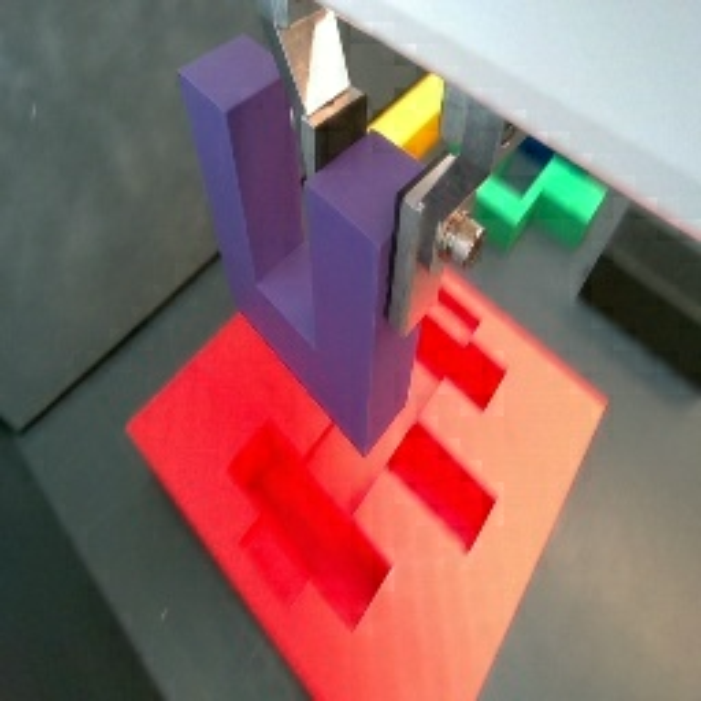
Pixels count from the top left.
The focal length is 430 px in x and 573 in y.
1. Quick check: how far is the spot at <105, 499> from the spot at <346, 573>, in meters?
0.177 meters
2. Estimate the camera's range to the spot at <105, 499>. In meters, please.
0.305 meters
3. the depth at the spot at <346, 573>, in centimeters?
28.1 centimeters
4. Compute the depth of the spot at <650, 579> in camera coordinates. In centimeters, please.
29.9 centimeters
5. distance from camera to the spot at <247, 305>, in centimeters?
22.3 centimeters
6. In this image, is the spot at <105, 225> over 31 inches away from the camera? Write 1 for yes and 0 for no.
0
